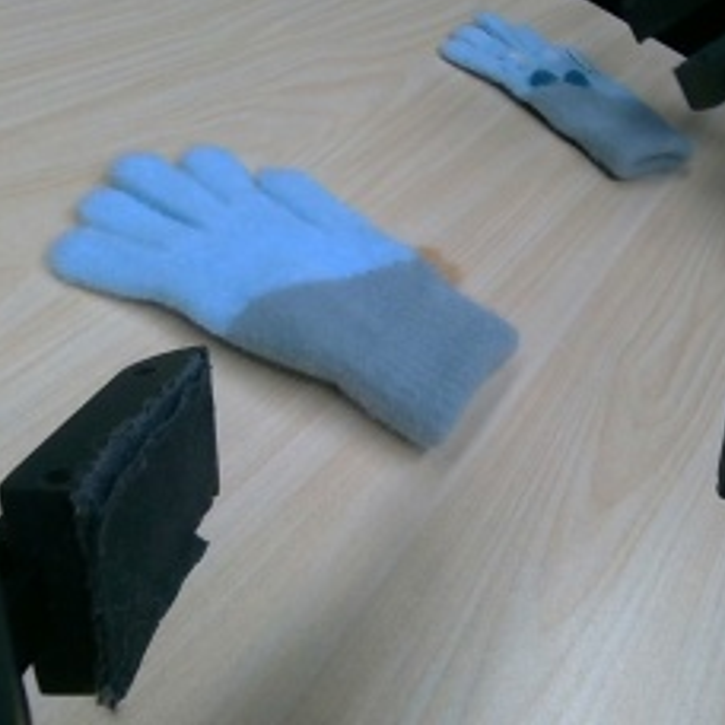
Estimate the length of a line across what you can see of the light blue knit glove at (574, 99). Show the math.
True span ≈ 13.0 cm
Opposite edges: (469, 26), (673, 168)
Span in the image = sqrt((673 - 469)^2 + (168 - 26)^2) = 249 px
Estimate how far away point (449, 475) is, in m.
0.189
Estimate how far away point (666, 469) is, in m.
0.214
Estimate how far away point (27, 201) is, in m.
0.206
